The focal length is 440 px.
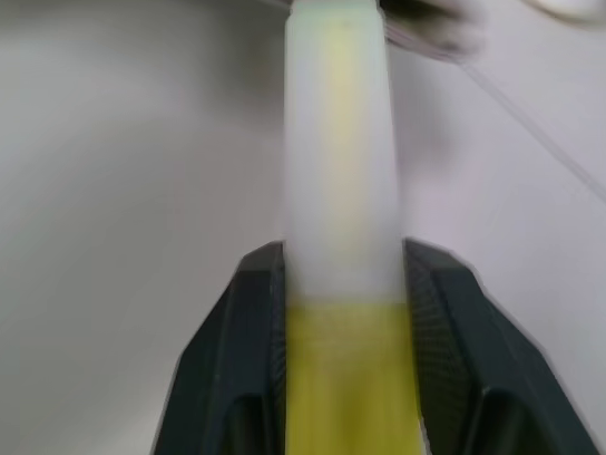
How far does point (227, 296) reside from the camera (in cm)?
7.2

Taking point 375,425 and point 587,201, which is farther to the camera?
point 587,201

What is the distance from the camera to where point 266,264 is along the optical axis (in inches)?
3.14

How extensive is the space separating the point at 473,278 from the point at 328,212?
0.031 m

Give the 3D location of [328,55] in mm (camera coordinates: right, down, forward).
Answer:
(6, -40, 101)

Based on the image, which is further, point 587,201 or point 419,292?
point 587,201

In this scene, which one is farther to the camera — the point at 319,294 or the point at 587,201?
the point at 587,201

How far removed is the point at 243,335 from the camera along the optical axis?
65 mm

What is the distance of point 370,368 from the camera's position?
79mm

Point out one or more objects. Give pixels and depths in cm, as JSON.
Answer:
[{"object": "highlighter", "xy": [339, 158], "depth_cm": 9.3}]

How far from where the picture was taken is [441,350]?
6.7 centimetres

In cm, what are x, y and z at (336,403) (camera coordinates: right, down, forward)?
(0.6, 3.1, 7.8)

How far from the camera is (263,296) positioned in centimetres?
7.1

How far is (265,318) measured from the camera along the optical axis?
0.067 metres

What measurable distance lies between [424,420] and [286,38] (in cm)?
8.8

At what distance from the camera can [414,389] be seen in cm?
7.8

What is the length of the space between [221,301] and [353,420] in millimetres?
32

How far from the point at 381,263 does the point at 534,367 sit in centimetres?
3.2
